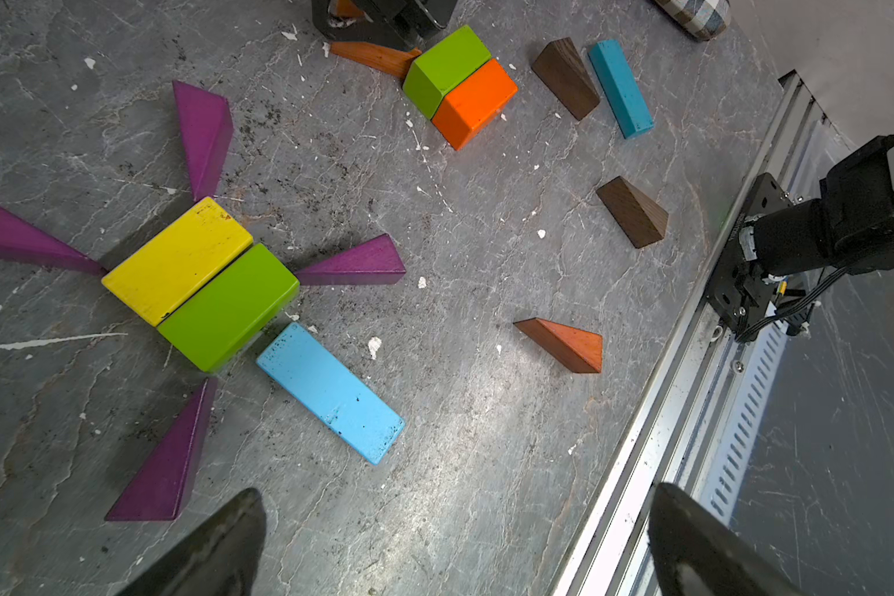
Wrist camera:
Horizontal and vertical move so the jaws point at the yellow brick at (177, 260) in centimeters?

left: 13.5 cm, up: 1.7 cm

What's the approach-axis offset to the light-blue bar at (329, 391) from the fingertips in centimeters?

10.8 cm

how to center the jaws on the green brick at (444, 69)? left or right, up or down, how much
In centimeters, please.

left: 0.9 cm, up: 9.6 cm

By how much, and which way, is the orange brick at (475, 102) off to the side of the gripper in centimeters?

right: 1.4 cm

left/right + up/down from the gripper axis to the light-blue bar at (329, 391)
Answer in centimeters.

left: 7.1 cm, down: 5.5 cm

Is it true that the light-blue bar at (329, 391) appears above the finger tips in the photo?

yes

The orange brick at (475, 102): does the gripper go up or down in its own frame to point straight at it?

up

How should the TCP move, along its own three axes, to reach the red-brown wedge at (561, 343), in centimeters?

right: 7.4 cm, down: 6.5 cm, forward: 16.7 cm

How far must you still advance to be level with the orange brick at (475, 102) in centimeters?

24.3 cm

